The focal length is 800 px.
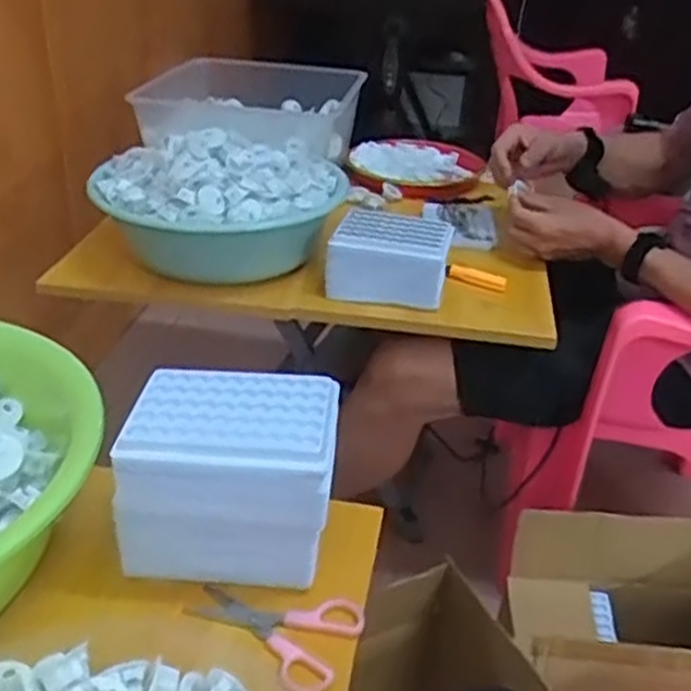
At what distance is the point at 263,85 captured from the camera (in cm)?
110.6

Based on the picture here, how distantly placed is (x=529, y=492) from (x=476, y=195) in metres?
0.429

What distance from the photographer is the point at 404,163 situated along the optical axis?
118.1 cm

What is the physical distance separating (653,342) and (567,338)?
0.096 meters

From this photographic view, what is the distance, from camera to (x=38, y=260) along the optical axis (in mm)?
1371

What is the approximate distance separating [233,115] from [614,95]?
1088 mm

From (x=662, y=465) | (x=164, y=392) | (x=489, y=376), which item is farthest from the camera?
(x=662, y=465)

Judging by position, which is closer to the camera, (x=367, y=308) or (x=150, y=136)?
(x=367, y=308)

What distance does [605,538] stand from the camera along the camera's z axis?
38.84 inches

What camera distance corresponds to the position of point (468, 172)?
1.211 m

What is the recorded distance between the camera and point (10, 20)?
45.42 inches

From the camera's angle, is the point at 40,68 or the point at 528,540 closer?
the point at 528,540

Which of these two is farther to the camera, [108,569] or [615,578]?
[615,578]

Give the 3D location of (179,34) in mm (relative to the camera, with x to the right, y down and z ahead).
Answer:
(-325, -610, 1589)

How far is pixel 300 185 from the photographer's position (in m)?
0.865

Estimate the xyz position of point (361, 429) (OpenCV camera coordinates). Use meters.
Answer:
(0.020, 0.108, 1.026)

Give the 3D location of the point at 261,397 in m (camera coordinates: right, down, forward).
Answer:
(-0.054, 0.033, 0.517)

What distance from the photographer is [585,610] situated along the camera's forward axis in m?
1.028

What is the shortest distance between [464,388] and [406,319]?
0.139 metres

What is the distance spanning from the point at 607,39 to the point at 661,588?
1.577 m

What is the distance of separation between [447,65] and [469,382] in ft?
4.477

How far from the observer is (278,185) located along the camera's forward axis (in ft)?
2.768

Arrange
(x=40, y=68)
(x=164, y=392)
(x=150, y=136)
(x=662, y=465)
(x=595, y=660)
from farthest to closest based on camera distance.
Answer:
(x=662, y=465) > (x=40, y=68) > (x=150, y=136) > (x=595, y=660) > (x=164, y=392)
